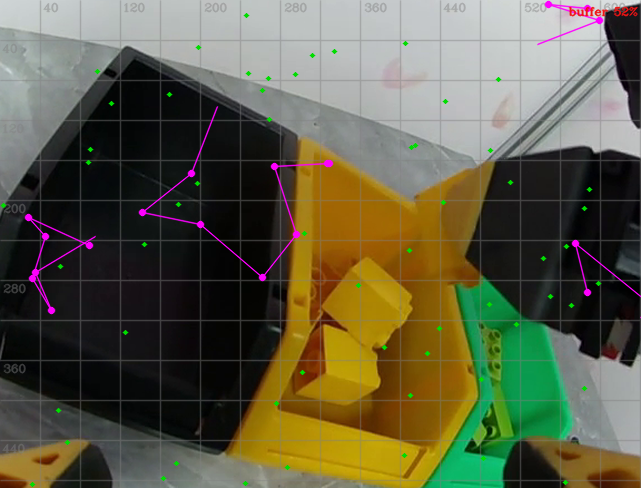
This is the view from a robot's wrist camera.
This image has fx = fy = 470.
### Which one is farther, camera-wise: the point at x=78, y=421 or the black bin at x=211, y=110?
the black bin at x=211, y=110

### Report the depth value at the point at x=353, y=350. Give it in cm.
about 26.5cm

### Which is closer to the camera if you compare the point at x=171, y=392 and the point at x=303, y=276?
the point at x=171, y=392

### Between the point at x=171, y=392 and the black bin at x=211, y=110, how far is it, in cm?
about 15.9cm

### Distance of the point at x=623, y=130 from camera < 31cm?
no

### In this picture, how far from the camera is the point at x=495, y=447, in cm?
about 31.7cm

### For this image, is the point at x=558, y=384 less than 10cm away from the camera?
no

